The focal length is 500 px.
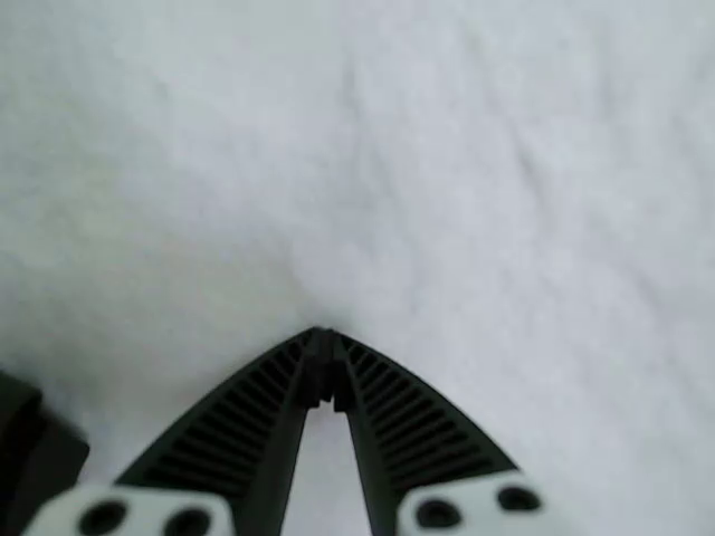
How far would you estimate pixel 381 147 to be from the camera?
4.42 inches

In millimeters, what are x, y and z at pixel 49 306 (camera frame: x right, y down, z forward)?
(-75, 9, 124)

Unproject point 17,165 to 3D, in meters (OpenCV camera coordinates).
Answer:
(-0.078, -0.024, 0.116)

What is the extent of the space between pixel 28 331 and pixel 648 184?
0.15 metres

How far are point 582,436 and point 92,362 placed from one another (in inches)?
4.89

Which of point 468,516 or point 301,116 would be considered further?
point 301,116

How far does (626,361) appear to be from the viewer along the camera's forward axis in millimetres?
121

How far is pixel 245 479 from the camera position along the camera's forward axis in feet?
0.27

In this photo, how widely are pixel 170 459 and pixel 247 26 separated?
3.42 inches

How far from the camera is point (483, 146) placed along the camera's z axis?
4.37 inches

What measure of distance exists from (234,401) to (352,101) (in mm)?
68

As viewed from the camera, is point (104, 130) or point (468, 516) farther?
point (104, 130)

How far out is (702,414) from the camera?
124mm

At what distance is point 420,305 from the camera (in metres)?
0.12

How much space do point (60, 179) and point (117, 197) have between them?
0.044 ft

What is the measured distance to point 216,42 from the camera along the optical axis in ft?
0.36

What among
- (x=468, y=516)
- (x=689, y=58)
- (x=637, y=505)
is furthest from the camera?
(x=637, y=505)

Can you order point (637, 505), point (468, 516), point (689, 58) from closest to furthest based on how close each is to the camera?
point (468, 516)
point (689, 58)
point (637, 505)

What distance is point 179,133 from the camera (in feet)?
0.37

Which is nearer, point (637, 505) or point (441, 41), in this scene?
point (441, 41)

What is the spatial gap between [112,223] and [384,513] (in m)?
0.09

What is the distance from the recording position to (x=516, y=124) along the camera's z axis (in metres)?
0.11

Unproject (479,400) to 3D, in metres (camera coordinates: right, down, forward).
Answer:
(0.031, 0.032, 0.125)
